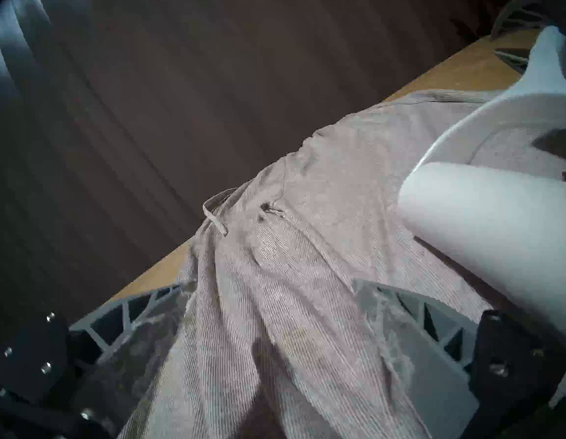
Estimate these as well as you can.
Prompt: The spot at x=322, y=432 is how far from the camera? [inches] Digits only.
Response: 3.3

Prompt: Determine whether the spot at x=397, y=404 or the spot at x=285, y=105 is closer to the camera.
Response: spot at x=397, y=404

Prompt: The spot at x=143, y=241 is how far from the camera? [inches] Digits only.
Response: 44.5

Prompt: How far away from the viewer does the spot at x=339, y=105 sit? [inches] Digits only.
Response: 40.9

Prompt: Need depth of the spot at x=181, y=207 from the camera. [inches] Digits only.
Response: 43.6

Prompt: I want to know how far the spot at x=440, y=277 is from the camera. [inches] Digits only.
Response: 4.3

